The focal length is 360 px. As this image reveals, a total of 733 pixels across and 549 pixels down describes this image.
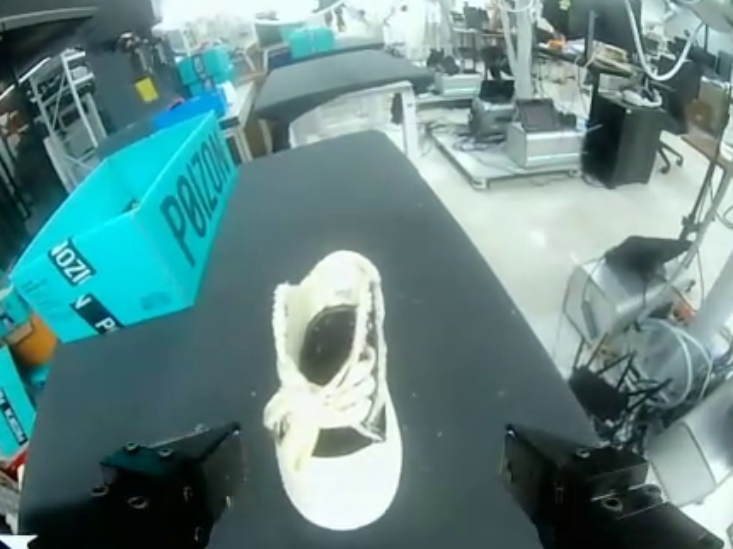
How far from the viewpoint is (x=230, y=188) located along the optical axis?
0.659m

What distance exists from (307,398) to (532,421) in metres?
0.192

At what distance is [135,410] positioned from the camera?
0.321 meters

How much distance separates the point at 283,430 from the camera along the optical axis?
0.731 feet

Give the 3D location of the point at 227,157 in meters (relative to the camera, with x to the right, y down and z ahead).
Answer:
(-0.282, -0.242, 0.672)

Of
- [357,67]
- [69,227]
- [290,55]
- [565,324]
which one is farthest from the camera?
[290,55]

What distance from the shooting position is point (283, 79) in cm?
162.5

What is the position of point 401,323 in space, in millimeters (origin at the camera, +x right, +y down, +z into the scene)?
(36, 50, 369)

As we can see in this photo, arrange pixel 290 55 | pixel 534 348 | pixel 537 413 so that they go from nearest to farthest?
1. pixel 537 413
2. pixel 534 348
3. pixel 290 55

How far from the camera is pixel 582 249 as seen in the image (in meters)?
1.455

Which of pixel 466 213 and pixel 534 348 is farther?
pixel 466 213

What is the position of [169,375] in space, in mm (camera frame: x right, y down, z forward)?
(-224, 111, 353)

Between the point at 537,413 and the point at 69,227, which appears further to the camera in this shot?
the point at 69,227

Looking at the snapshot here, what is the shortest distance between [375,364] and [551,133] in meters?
2.033

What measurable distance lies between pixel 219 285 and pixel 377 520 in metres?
0.351

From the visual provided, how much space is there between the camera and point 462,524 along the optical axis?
0.707 feet

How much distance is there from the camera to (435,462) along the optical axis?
0.842 feet

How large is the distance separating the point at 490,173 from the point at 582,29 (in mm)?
1207

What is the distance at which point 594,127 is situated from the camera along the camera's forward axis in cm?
176.3

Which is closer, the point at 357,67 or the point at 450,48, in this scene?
the point at 357,67

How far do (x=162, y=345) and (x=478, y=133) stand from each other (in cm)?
220.7

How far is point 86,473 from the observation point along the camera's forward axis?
26.2cm

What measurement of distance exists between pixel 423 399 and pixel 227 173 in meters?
0.570
